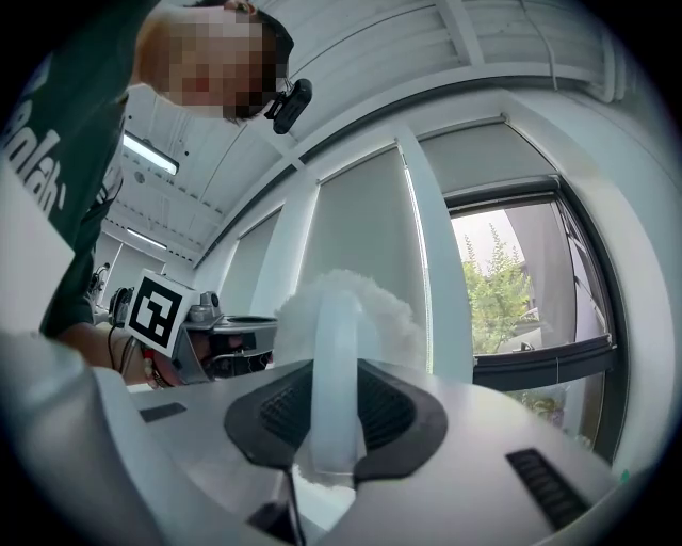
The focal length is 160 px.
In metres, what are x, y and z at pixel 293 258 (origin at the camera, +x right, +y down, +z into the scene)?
(-0.312, -0.116, 1.025)

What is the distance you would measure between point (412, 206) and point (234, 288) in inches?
72.50

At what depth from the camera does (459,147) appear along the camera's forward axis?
2.119 ft

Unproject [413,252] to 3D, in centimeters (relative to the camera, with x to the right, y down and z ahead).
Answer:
(29.8, -9.9, 62.1)

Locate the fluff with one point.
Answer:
(390, 317)

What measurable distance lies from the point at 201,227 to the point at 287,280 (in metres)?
2.806

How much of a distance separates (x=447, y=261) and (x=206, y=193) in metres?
2.765

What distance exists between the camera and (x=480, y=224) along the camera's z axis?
2.082ft

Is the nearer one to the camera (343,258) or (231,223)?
(343,258)

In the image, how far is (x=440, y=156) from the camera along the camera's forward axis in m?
0.707

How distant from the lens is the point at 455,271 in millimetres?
343

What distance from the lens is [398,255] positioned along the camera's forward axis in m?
0.659

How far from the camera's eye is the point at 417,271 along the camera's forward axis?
23.04 inches

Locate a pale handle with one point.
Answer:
(333,364)

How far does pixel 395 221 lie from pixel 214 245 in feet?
11.383

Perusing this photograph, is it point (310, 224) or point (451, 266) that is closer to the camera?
point (451, 266)

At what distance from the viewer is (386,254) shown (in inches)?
27.47

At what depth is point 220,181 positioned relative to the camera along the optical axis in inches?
61.41

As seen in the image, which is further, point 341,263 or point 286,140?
point 286,140
